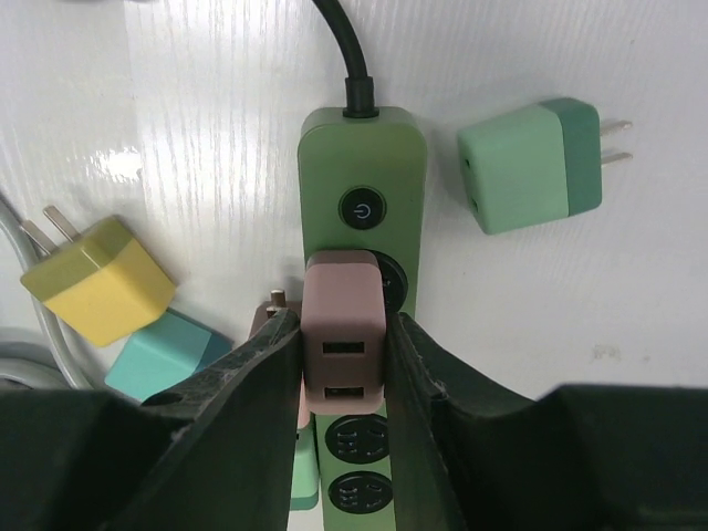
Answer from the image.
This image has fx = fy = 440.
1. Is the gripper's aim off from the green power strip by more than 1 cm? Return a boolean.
true
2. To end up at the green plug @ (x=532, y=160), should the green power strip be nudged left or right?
right
